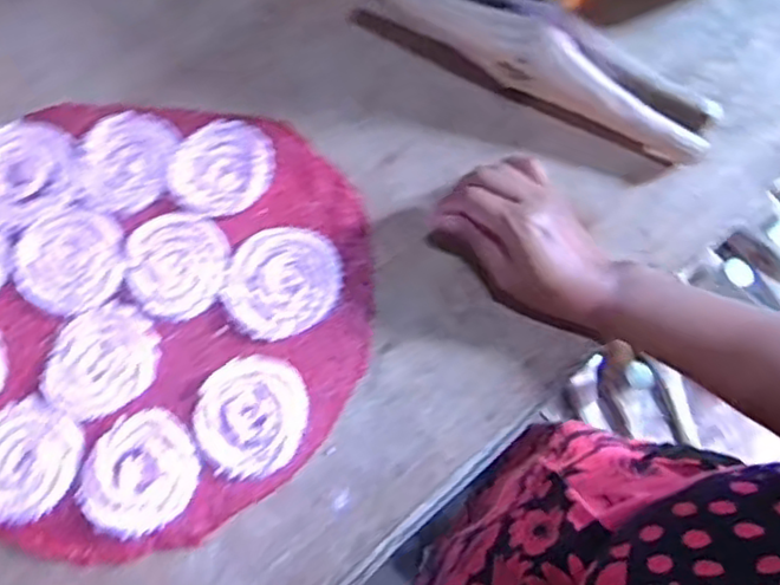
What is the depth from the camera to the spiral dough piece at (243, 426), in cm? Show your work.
Opposite edges: (251, 355), (251, 480)
True span across the line of sight ≈ 8.8 cm
Span in pixels = 480 - 355 = 125 px
Focal length ≈ 780 px
Depth = focal length × true span / span in pixels = 780 × 8.8 / 125 = 54.9 cm
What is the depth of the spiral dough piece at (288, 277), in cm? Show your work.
Opposite edges: (223, 284), (343, 284)
True span across the line of sight ≈ 8.8 cm
Span in pixels = 343 - 223 = 120 px
Depth = focal length × true span / span in pixels = 780 × 8.8 / 120 = 57.2 cm
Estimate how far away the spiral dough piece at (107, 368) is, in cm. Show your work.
Opposite edges: (45, 362), (159, 361)
True span across the line of sight ≈ 8.0 cm
Span in pixels = √((159 - 45)² + (362 - 361)²) = 114 px
Depth = focal length × true span / span in pixels = 780 × 8.0 / 114 = 54.7 cm
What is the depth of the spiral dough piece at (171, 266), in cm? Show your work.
Opposite edges: (177, 212), (177, 321)
True span across the line of sight ≈ 8.0 cm
Span in pixels = 321 - 212 = 109 px
Depth = focal length × true span / span in pixels = 780 × 8.0 / 109 = 57.2 cm
